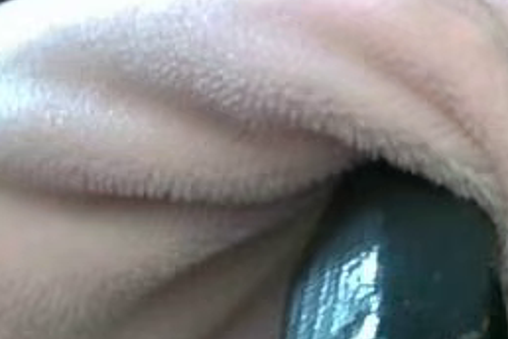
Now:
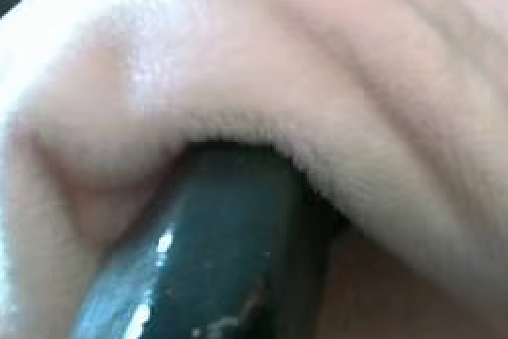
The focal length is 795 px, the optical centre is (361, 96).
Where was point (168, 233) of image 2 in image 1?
moved
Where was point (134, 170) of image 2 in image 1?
moved
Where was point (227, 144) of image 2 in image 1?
moved
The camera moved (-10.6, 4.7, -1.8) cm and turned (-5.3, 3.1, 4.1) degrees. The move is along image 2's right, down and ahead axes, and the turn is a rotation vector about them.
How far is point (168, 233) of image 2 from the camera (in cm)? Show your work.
In image 1: it moved, so can't triangulate
Depth by eye: about 6.0 cm
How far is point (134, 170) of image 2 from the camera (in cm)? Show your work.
In image 1: it moved, so can't triangulate
Depth by eye: about 6.9 cm
